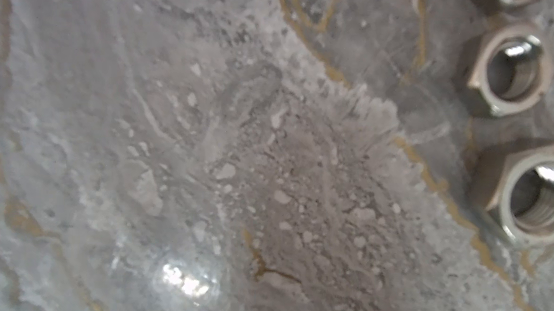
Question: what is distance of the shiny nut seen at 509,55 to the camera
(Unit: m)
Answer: 0.077 metres

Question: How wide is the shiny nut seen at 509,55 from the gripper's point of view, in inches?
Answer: 0.8 inches

